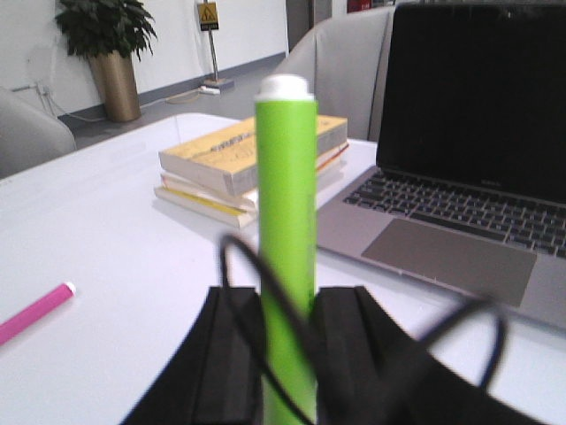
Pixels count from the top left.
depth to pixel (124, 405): 30.2 centimeters
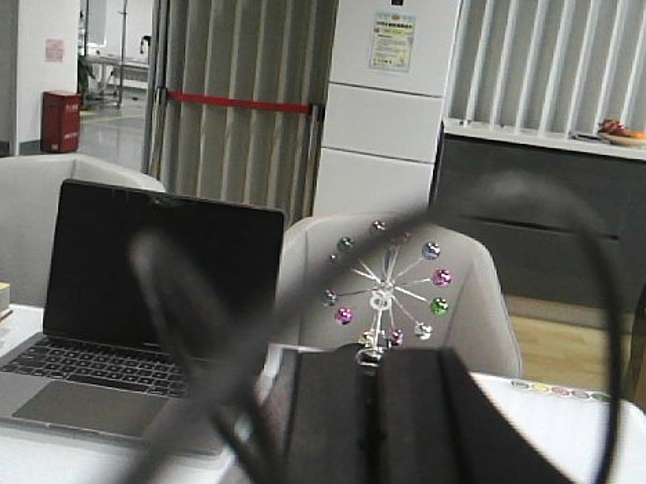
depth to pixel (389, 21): 316.4 centimeters
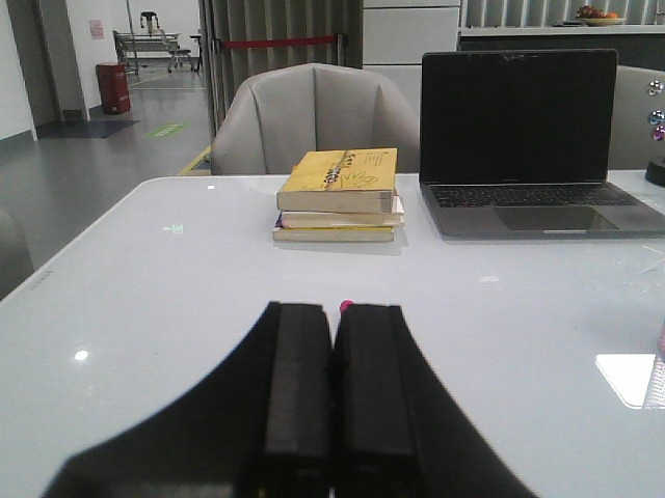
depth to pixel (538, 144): 81.3 centimeters
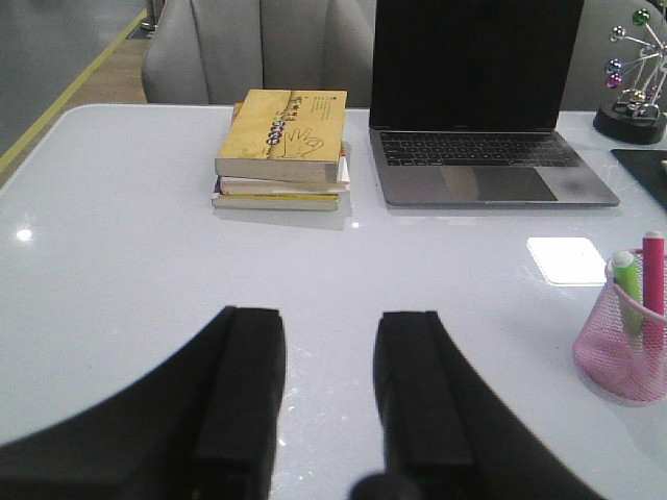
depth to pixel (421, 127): 80.0 centimeters
